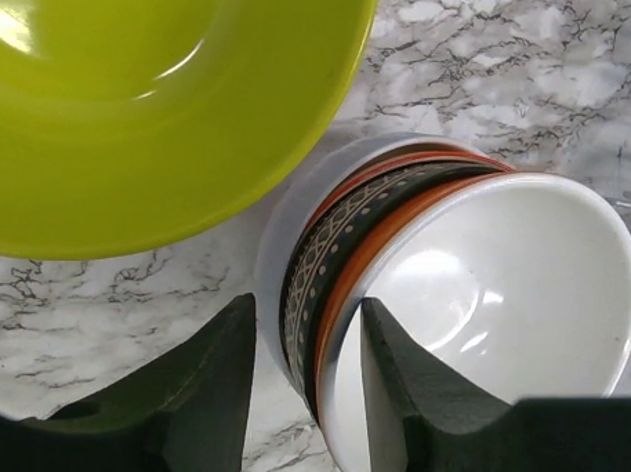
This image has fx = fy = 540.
### how far away is point (228, 6) from the camera in this shot
Around 13.8 cm.

### How much is the distance from point (228, 6) to point (227, 342)?
About 8.5 cm apart.

### Give me the range from the camera to point (160, 182).
Depth: 12.6 cm.

### Camera-to-point (512, 175) range?
14.9 cm from the camera.

### I want the depth gap: how far behind point (61, 240) is point (615, 94)?
by 21.3 cm

### Tell me how far into the scene point (227, 342) sits, measured from the camera.
Roughly 11.0 cm from the viewpoint.

### What's the length of the vector from point (512, 175) to point (196, 4)?
Approximately 9.6 cm.

